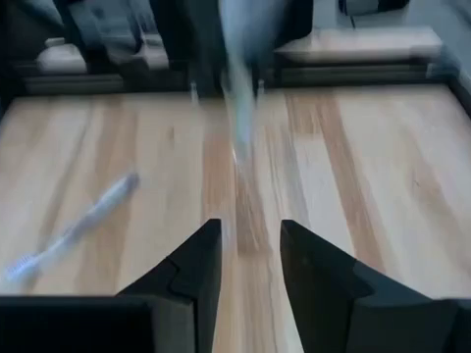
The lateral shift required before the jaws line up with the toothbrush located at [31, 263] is 22 centimeters left.
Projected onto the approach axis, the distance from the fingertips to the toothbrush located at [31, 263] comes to 20 centimeters.
